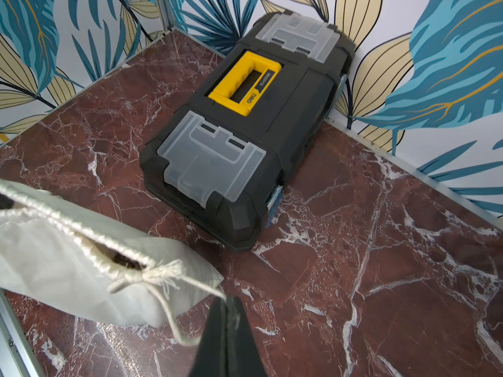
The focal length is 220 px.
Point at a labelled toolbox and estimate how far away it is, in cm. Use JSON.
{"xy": [219, 163], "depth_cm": 29.3}
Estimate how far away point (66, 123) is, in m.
0.577
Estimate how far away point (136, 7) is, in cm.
68.1
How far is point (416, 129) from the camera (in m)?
0.449
